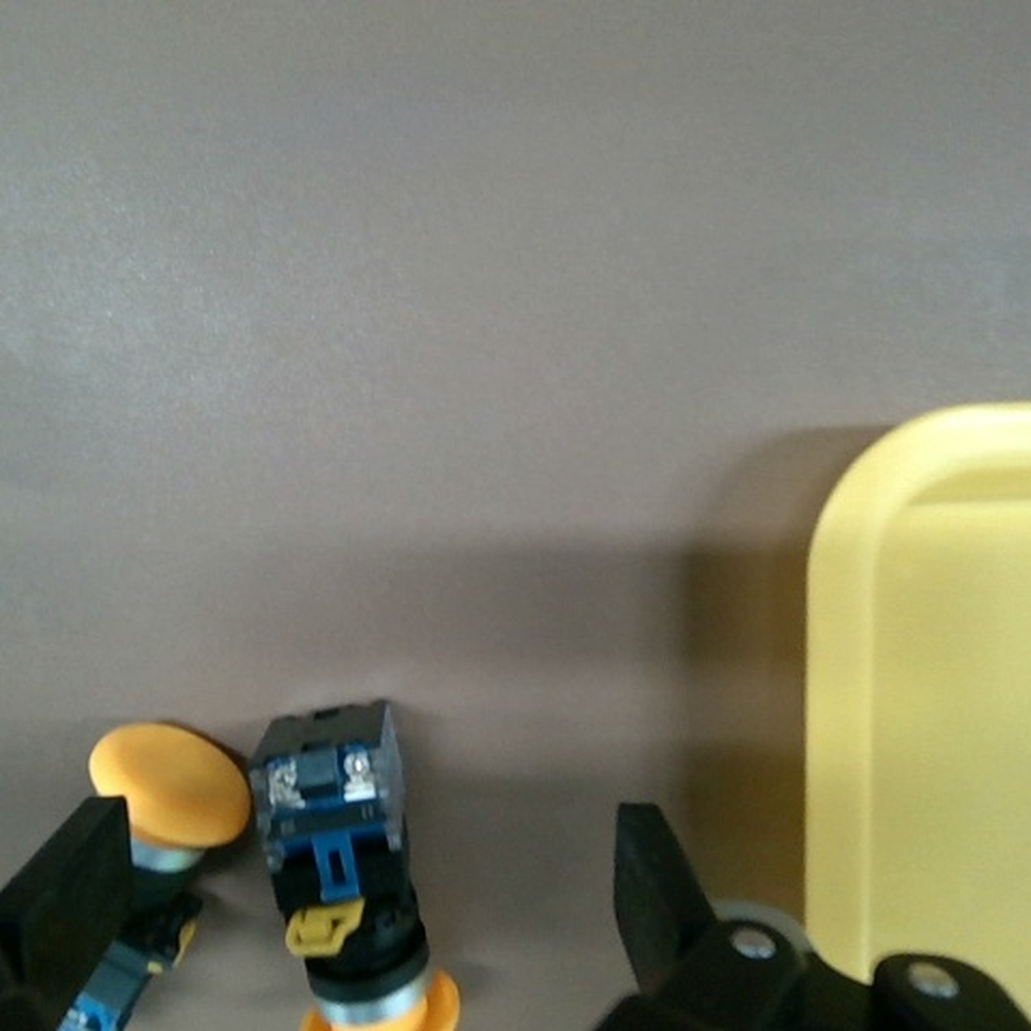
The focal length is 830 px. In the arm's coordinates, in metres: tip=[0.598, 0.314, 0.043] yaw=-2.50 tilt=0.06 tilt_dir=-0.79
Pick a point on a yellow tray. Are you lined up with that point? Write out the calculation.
Yellow tray: pixel (963, 563)
Where the gripper would land: (387, 789)
Gap right in the image ≈ 0.144 m
Gap up in the image ≈ 0.044 m
Image right, in the arm's axes = (cos(yaw), sin(yaw)) = (cos(-2.50), sin(-2.50)) = (-0.801, -0.598)
Image up, in the arm's axes = (-sin(yaw), cos(yaw)) = (0.598, -0.801)
Move = gap right × image right + gap up × image up = 0.144 × (-0.801, -0.598) + 0.044 × (0.598, -0.801) = (-0.089, -0.121) m
New position = tip + move = (0.598, 0.314) + (-0.089, -0.121) = (0.509, 0.193) m
Distance to move = √((-0.089)² + (-0.121)²) = 0.150 m
Lined up (within 0.02 m)? 0.150 ≥ 0.02, so no
